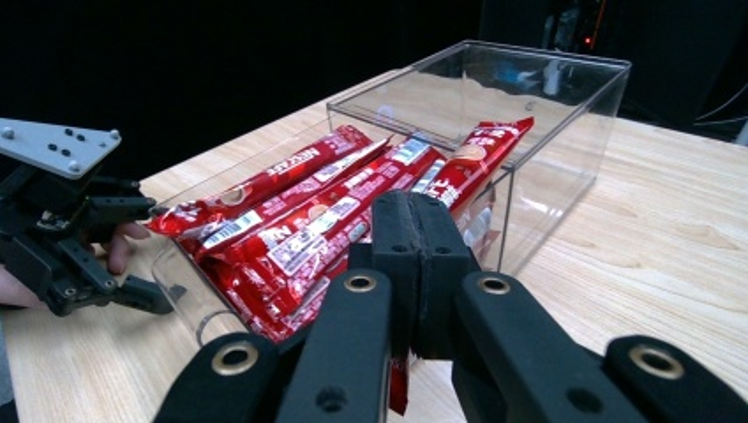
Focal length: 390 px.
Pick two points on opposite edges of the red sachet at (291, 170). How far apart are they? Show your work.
True size ≈ 14.3 cm
Endpoints: (165, 233), (364, 134)
Size in the image = sqrt((364 - 165)^2 + (233 - 134)^2) = 222 px
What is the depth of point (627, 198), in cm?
34.4
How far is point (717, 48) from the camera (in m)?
1.247
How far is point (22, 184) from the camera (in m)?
0.236
